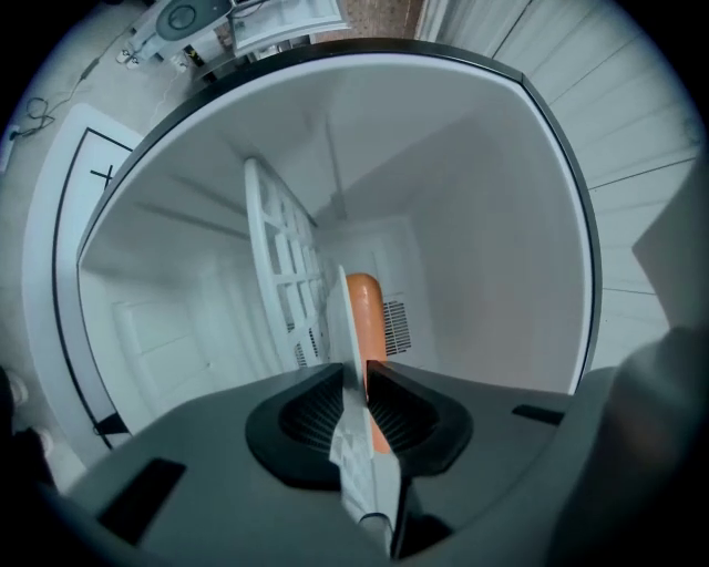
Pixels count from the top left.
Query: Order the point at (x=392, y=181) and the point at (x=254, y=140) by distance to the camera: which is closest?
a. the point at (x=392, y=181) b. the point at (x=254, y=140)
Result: b
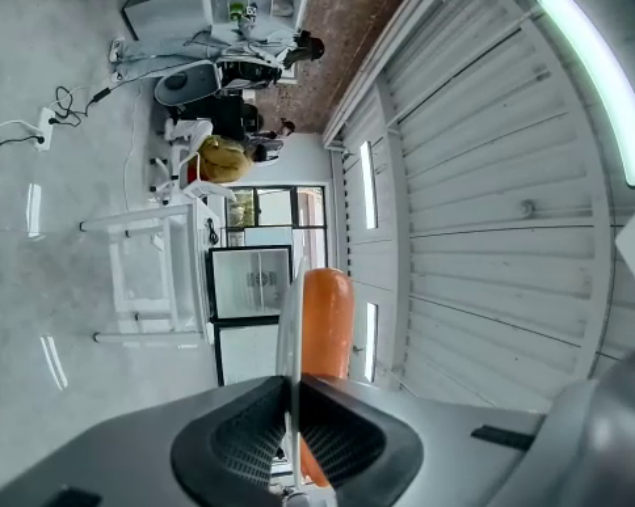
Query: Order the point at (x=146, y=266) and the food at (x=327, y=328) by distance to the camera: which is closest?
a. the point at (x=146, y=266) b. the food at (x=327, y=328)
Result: b
